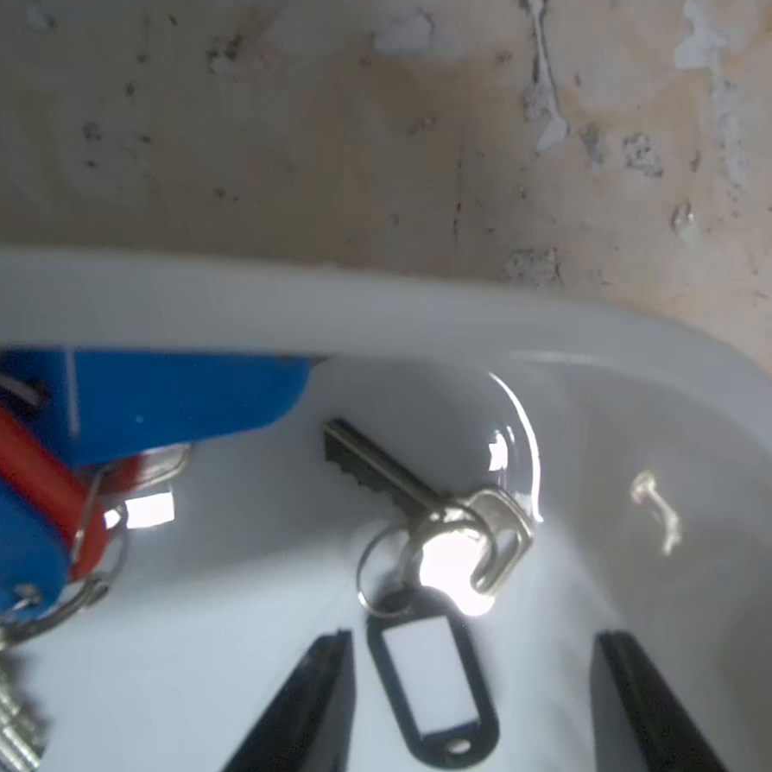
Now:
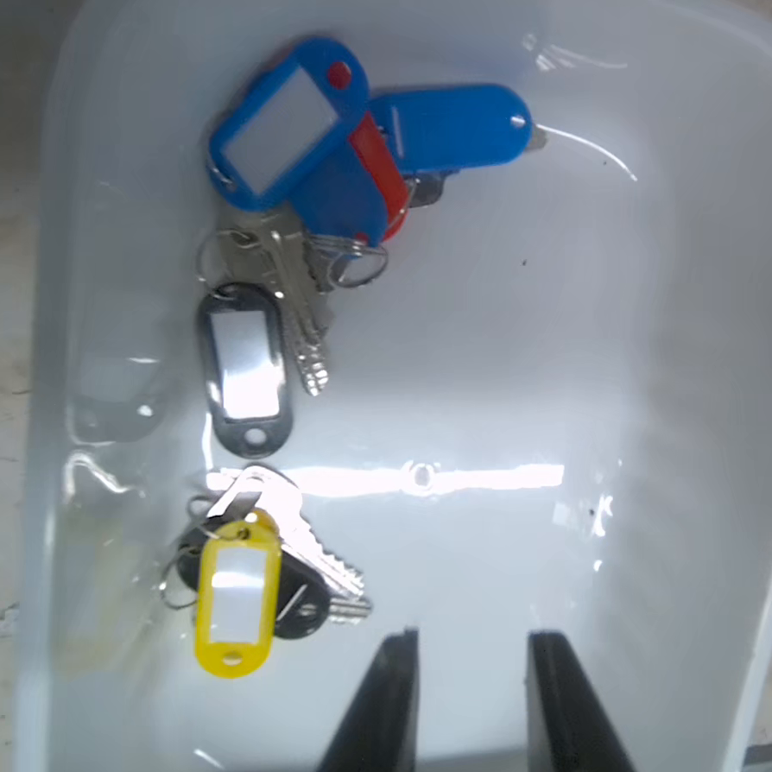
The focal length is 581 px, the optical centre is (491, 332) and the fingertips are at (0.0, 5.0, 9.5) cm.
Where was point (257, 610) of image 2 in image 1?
out of view
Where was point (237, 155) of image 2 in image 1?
out of view
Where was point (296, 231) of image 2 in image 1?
out of view
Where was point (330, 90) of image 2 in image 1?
out of view
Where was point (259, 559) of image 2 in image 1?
out of view
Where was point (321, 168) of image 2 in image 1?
out of view
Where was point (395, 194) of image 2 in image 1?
[69, 508]
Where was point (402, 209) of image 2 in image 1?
[85, 525]
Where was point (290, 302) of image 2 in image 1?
out of view
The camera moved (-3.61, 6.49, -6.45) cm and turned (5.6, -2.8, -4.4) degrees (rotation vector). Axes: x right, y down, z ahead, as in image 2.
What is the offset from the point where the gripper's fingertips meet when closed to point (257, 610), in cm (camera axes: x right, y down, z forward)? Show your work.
Match in image 1: out of view, so can't triangulate
Estimated depth ≈ 17.1 cm
Right of the camera ≈ -6.9 cm
Down from the camera ≈ 7.7 cm
From the fingertips = (right, down, depth) − fingertips = (-6.9, 7.7, 17.1) − (0.0, 5.0, 9.5) = (-6.9, 2.7, 7.6) cm
Is that point where the fingertips would close? no
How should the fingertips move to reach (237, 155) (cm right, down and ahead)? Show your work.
Match in image 1: out of view, so can't triangulate
Estimated depth ≈ 14.6 cm
Right of the camera ≈ -6.4 cm
Down from the camera ≈ -4.2 cm
From the fingertips = (right, down, depth) − fingertips = (-6.4, -4.2, 14.6) − (0.0, 5.0, 9.5) = (-6.4, -9.2, 5.1) cm
Is that point where the fingertips would close? no
